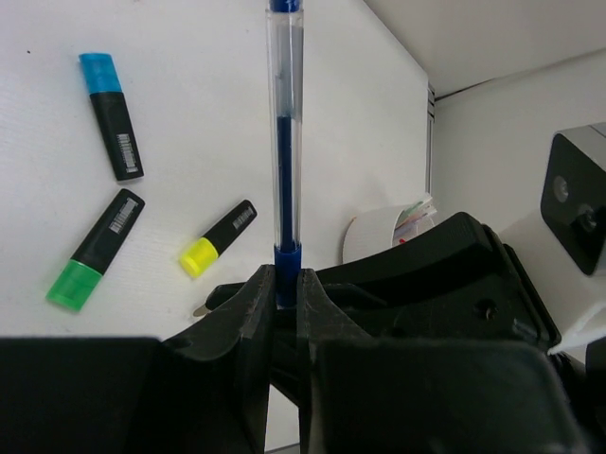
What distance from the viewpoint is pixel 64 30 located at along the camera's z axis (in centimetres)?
29.7

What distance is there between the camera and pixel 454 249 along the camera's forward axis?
14.6 centimetres

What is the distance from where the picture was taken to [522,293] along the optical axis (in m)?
0.127

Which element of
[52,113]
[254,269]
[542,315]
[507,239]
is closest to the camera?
[542,315]

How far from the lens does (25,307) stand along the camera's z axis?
265 millimetres

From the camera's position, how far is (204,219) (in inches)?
14.94

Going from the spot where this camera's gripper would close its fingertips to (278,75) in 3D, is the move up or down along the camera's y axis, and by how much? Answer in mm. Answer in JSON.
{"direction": "up", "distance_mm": 65}

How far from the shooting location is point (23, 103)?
273 mm

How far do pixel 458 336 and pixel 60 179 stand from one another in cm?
30.1

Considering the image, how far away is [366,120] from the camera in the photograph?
616 mm

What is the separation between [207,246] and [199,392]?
1.060 feet

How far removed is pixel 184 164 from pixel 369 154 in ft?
1.133

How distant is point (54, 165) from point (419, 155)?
0.646 meters

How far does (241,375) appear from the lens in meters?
0.071

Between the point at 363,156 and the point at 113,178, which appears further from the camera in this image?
the point at 363,156

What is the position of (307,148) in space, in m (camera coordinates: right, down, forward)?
(0.011, -0.114, 0.504)

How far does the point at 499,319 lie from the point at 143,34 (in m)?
0.377

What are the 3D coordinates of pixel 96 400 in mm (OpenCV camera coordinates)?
(-17, 14, 31)

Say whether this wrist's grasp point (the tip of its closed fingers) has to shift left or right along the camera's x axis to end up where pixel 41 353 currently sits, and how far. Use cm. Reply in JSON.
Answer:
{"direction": "left", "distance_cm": 1.8}

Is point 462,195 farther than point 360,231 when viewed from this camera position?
Yes

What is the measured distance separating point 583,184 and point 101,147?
32.9cm

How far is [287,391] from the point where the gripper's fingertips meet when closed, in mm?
53

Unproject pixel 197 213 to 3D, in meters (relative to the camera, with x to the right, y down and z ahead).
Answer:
(-0.103, -0.020, 0.375)

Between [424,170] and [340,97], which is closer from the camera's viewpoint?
[340,97]

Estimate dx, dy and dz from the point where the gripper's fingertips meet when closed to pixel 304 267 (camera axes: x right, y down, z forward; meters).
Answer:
(0.012, 0.028, 0.333)

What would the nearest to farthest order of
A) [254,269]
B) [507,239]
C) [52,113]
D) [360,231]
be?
[507,239], [52,113], [254,269], [360,231]

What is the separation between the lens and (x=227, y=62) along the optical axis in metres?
0.415
